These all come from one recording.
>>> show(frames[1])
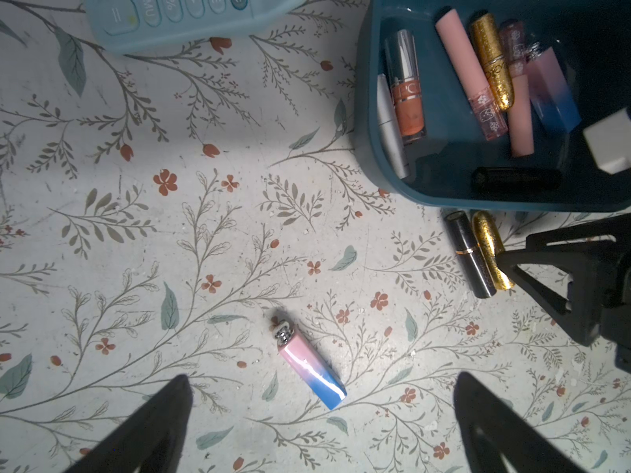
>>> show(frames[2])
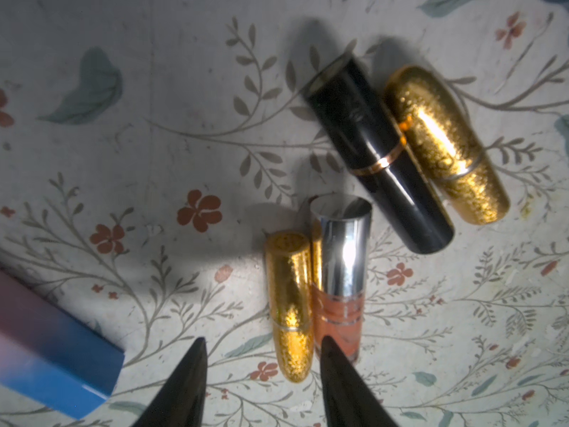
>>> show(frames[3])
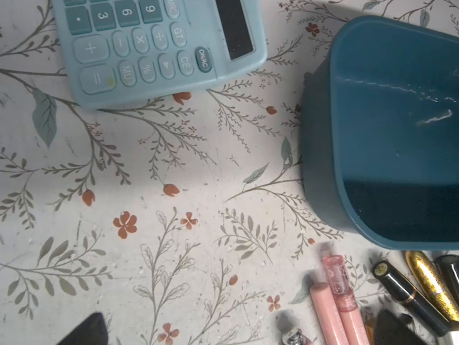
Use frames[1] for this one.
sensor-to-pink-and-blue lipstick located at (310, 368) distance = 21 cm
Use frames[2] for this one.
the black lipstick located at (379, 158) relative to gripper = right by 4 cm, then up by 7 cm, then forward by 1 cm
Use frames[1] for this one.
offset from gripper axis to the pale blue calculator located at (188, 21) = left by 9 cm, then up by 13 cm
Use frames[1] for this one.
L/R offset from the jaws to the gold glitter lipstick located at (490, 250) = right by 15 cm
